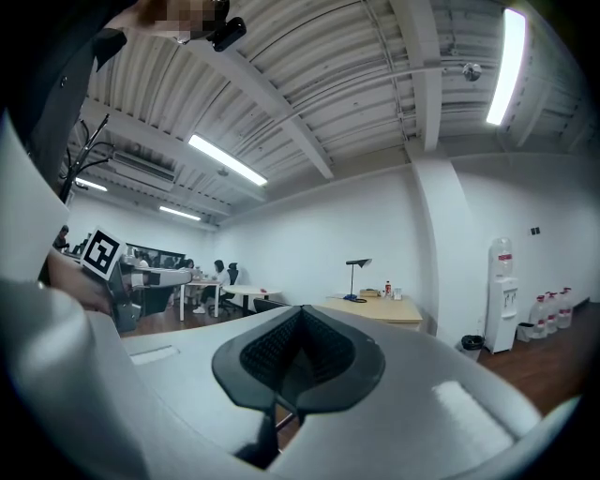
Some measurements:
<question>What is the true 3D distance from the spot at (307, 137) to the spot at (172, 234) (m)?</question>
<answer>5.40</answer>
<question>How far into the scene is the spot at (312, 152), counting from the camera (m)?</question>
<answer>1.88</answer>
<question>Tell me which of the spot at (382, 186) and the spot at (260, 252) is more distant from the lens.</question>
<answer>spot at (260, 252)</answer>
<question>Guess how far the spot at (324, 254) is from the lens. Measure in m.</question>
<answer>2.33</answer>
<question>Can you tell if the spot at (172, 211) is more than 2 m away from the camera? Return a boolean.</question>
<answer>true</answer>
